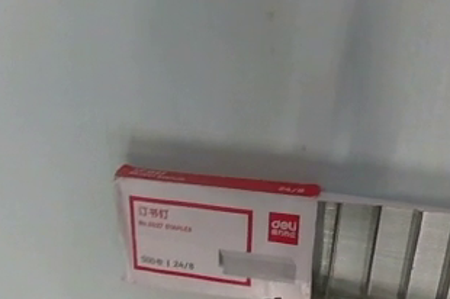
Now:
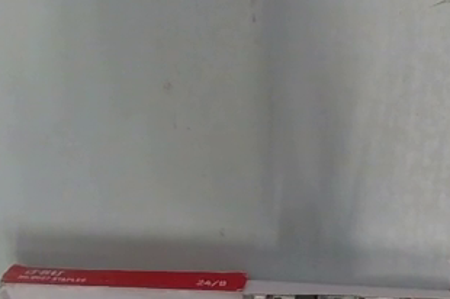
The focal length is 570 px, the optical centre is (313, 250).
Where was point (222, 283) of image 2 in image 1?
[300, 190]
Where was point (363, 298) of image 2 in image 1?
[421, 214]
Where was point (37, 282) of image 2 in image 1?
[144, 178]
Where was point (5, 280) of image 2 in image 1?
[118, 175]
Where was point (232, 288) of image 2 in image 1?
[309, 194]
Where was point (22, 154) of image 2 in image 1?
[141, 68]
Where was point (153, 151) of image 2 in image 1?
[251, 71]
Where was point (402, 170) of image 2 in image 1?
out of view
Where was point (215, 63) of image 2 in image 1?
out of view
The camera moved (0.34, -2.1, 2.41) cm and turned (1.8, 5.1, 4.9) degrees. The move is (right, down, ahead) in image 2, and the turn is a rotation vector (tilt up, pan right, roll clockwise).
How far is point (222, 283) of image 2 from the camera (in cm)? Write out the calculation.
In image 1: (300, 190)
Lens distortion: small
With the camera's turn undone = (300, 190) rotated by (-1.8, -5.1, -4.9) degrees = (245, 211)
Shift in y = 211 - 283 = -72 px
Pixels from centre = 211 - 250 = -39 px
Depth = (focal length · move down - pixels from centre · move ahead) / shift = (570 · (-2.1) - (-39) · 2.41) / (-72) = (-1197 - (-93.99)) / (-72) = -1103.01 / (-72) = 15.3 cm
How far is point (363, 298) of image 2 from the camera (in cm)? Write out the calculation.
In image 1: (421, 214)
Lens distortion: small
With the camera's turn undone = (421, 214) rotated by (-1.8, -5.1, -4.9) degrees = (366, 225)
Shift in y = 225 - 298 = -73 px
Pixels from centre = 225 - 250 = -25 px
Depth = (focal length · move down - pixels from centre · move ahead) / shift = (570 · (-2.1) - (-25) · 2.41) / (-73) = (-1197 - (-60.25)) / (-73) = -1136.75 / (-73) = 15.6 cm
